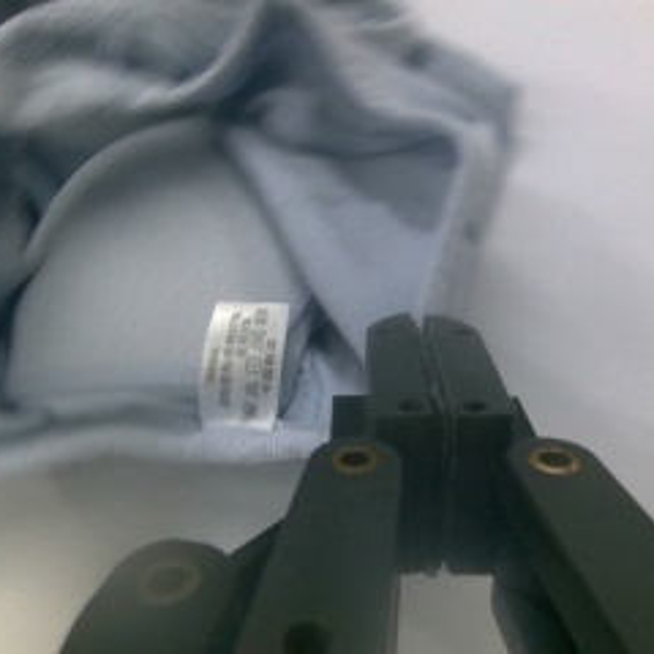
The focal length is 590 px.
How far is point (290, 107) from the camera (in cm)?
18.7
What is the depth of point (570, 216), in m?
0.193
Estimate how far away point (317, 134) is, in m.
0.186
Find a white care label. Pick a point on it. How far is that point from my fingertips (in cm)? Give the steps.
Where the fingertips would meet: at (410, 361), depth ~ 11.2 cm
White care label: at (241, 361), depth ~ 14.3 cm
Forward = object depth - fingertip depth = 14.3 - 11.2 = 3.1 cm
Right of the fingertips ~ -3.8 cm
Down from the fingertips ~ 0.2 cm
Straight-line distance = sqrt(forward**2 + right**2 + down**2) = sqrt(3.1**2 + (-3.8)**2 + 0.2**2) = 4.9 cm
